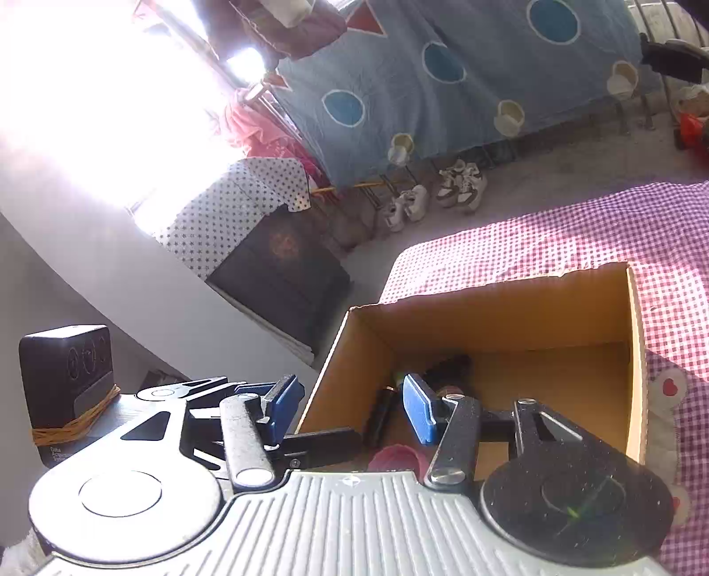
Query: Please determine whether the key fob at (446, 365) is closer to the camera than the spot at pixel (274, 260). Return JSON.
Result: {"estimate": true}
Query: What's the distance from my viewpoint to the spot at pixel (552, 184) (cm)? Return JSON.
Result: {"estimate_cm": 104.8}
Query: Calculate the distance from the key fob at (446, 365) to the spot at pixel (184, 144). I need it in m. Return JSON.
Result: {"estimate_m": 1.928}
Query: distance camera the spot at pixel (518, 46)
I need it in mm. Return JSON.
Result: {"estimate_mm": 827}
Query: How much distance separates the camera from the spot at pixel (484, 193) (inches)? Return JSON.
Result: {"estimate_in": 50.7}
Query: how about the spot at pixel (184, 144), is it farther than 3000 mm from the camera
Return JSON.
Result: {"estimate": false}
